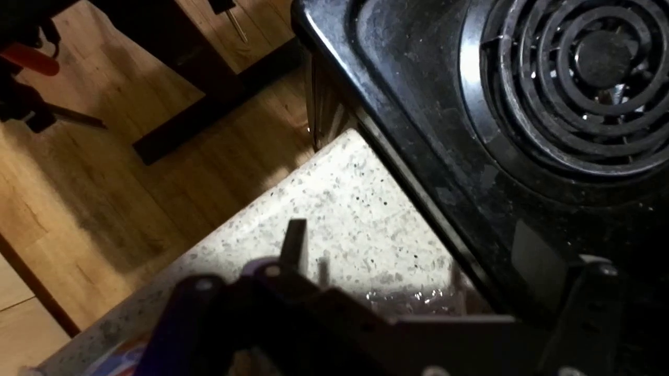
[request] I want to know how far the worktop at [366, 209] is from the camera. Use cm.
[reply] 28.8
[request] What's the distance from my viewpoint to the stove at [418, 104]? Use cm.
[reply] 24.1
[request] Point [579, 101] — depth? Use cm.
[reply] 25.0
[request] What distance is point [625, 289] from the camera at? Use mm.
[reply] 108
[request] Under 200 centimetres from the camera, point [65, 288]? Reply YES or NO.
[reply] YES
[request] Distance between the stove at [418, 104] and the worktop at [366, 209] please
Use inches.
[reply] 3.5
